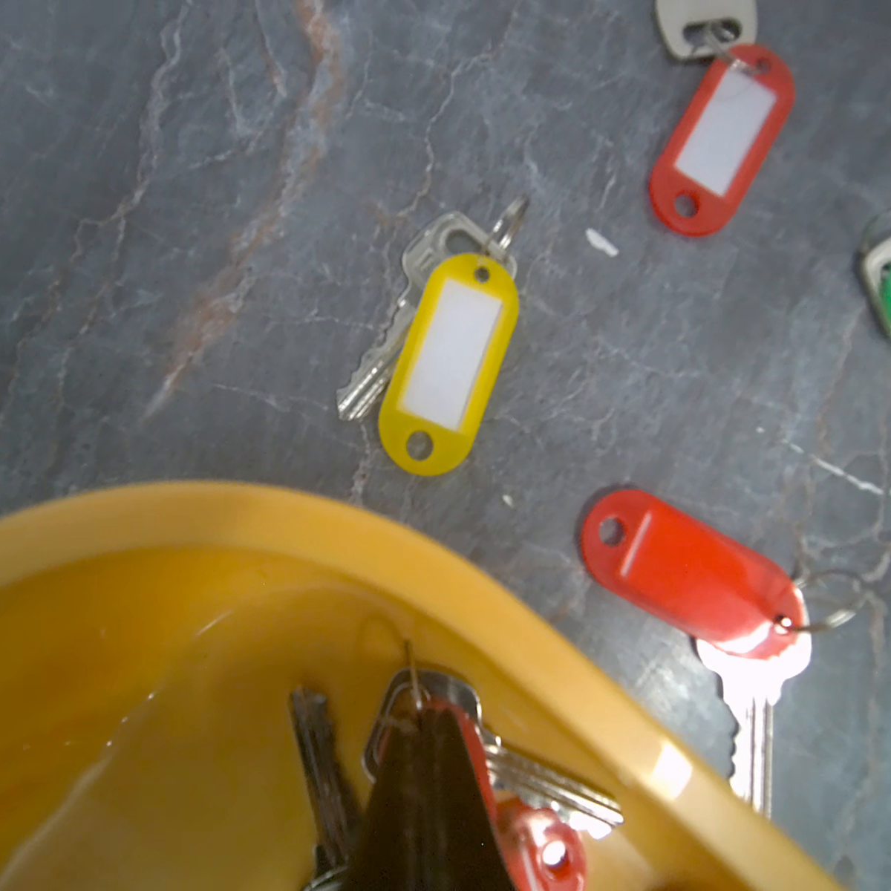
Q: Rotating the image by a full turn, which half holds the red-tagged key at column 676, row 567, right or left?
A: Right
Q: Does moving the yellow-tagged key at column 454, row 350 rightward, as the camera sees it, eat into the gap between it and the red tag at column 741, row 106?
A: Yes
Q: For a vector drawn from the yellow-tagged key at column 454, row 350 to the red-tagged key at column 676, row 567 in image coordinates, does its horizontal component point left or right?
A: Right
